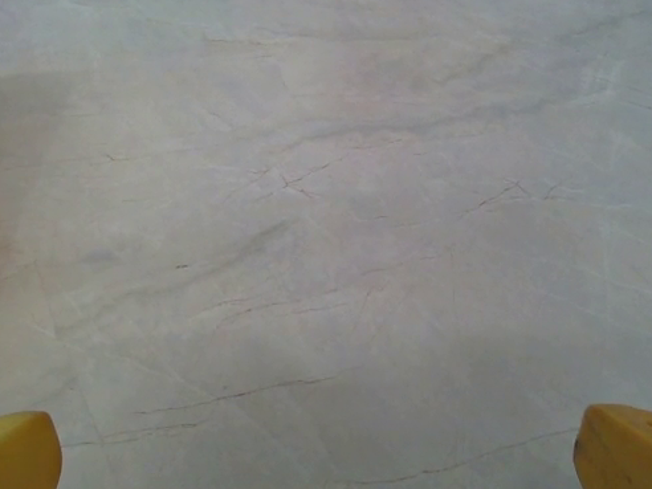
Query: What's the camera's distance to the point at (334, 402)? Answer in a sentence.
Result: It's about 16.6 cm away.
Query: Find the distance between the point at (37, 183) and the camera. Tell me briefly.
Result: 23.1 cm from the camera.
Query: Need depth of the point at (440, 100) from the camera. Tell me briefly.
Result: Somewhere near 26.5 cm.
